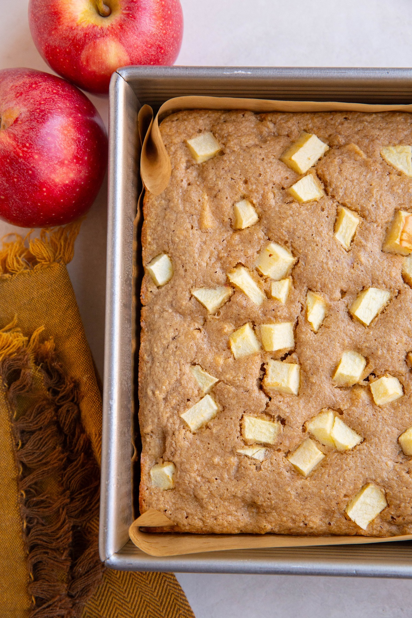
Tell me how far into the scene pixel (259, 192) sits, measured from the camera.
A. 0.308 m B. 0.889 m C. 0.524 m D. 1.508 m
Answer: A
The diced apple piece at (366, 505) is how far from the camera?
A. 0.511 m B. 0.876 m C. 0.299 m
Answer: C
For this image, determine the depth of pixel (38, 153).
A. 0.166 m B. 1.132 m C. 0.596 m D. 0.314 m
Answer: D
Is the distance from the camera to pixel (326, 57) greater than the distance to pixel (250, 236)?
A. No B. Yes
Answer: B
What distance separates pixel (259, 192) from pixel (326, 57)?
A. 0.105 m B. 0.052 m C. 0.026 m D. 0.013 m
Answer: A
